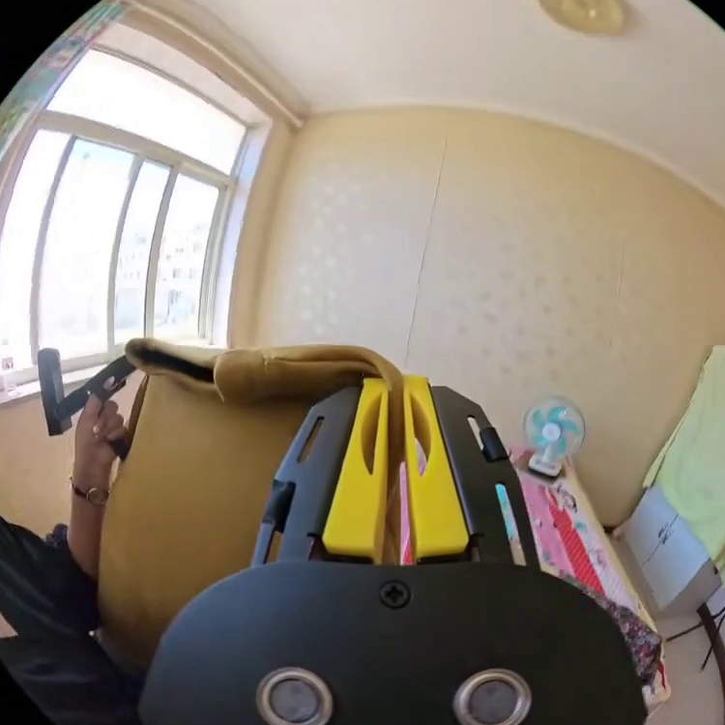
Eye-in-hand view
Need the camera-distance difference: the spot at column 266, row 169 minus the spot at column 626, row 291. Answer: 0.73 m
Need the camera-distance difference: the spot at column 300, row 323 minus the spot at column 535, row 423. Answer: 0.80 m
Need the camera-distance difference: the spot at column 281, row 200 minus the spot at column 572, row 331. Answer: 0.72 m
I'd like the distance from the camera to the spot at column 384, row 170. Answer: 1.72 m
Please give distance of the spot at column 281, row 200 from the spot at column 626, row 291. Answer: 2.71 m
